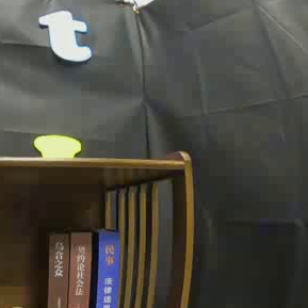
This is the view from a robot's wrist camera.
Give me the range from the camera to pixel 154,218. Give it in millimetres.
576 mm
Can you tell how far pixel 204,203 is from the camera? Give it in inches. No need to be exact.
45 in
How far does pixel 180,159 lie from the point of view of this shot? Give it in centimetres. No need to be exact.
51 cm
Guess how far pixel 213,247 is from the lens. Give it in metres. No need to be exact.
1.07 m
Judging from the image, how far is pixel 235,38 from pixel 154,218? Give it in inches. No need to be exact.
36 in
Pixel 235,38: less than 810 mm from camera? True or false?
False
